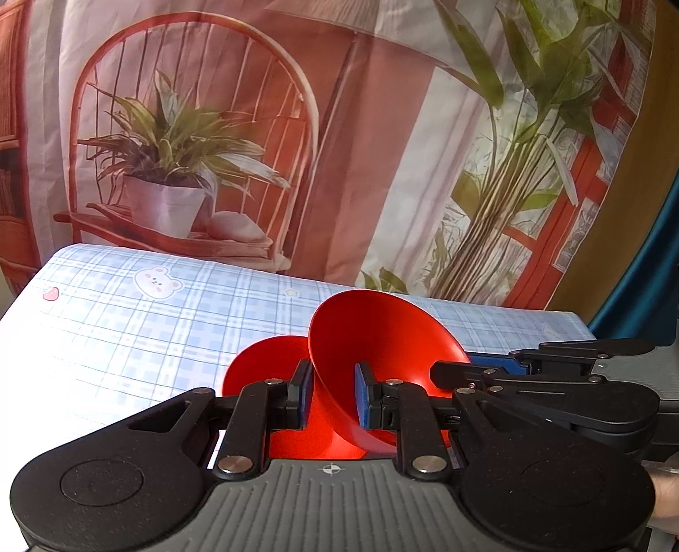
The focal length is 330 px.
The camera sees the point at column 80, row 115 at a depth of 32.5 cm.
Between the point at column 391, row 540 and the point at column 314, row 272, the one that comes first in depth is the point at column 391, row 540.
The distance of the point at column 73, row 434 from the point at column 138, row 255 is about 25.1 cm.
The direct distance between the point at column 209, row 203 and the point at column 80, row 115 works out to 25.9 cm.
